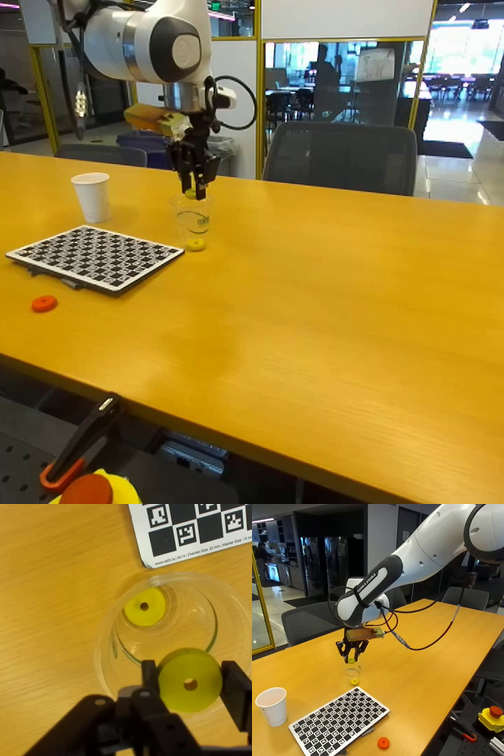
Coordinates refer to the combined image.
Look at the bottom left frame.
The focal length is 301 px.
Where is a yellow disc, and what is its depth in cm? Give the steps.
Pixel: (195, 696)
Opposite edges: (185, 647), (195, 712)
Apparent span = √((195 - 185)² + (712 - 647)²) = 66 px
Physical span ≈ 3.7 cm
Depth = focal length · physical span / apparent span = 301 · 3.7 / 66 = 16.9 cm
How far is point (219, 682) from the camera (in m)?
0.165
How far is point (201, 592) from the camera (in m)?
0.272
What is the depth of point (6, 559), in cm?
24.4
